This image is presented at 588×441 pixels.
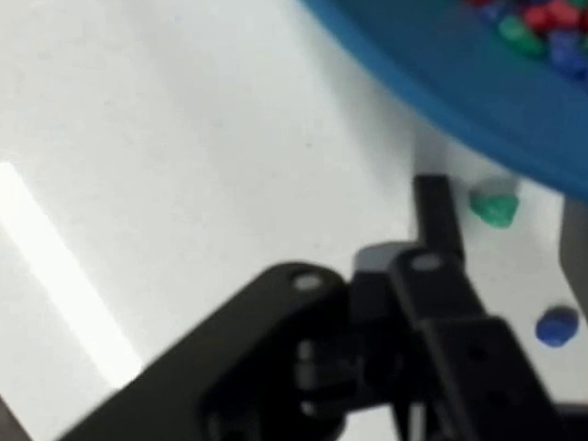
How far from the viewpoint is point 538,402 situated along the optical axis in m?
0.091

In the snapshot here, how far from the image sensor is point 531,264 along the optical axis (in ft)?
0.571

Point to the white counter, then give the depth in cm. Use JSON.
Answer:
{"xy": [98, 34], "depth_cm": 16.0}

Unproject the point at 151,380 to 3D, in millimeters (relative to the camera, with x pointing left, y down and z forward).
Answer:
(18, 20, 104)

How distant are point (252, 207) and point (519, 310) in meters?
0.064

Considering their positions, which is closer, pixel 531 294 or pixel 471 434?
pixel 471 434

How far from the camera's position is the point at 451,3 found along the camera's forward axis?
0.110 metres

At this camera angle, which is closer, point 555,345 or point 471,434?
point 471,434

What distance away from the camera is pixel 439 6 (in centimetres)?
10.7

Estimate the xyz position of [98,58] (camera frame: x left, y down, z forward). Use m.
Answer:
(0.039, -0.033, 0.162)

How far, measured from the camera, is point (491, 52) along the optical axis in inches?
4.26

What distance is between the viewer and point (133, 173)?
0.561ft

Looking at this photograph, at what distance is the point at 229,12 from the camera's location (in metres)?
0.157

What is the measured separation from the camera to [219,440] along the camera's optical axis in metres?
0.098

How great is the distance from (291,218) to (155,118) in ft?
0.116

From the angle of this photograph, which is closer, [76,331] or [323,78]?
[323,78]

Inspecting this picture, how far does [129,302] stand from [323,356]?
0.249ft

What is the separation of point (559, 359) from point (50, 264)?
4.55 inches
